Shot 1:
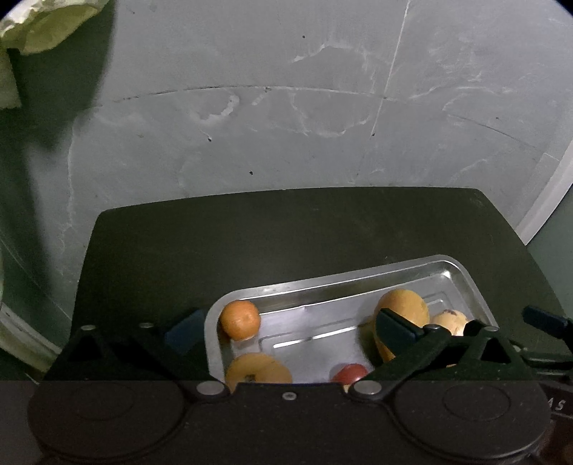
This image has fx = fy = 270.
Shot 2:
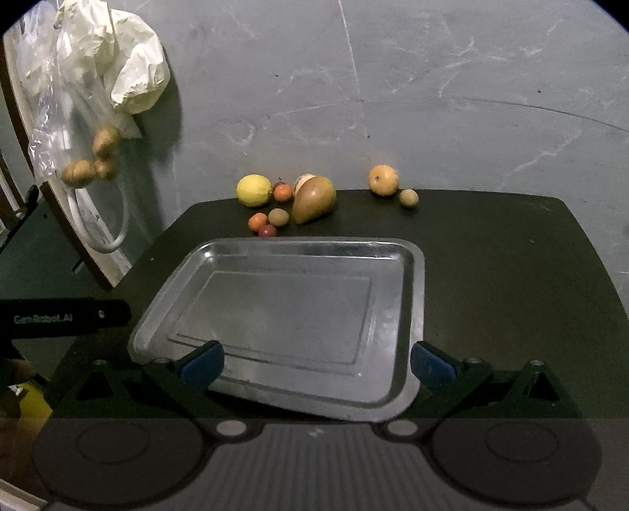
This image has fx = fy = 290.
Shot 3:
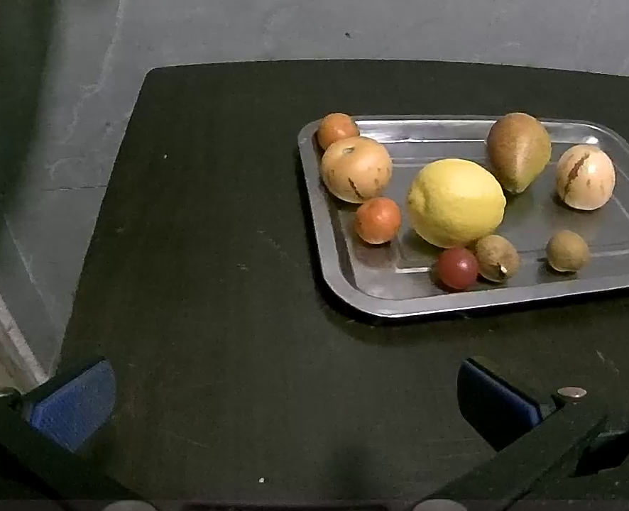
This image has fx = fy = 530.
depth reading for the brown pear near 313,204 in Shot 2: 14.8 inches.
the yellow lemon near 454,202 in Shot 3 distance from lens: 11.8 inches.
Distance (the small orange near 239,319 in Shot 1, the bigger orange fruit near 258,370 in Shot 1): 1.9 inches.
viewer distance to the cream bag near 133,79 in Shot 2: 13.6 inches.
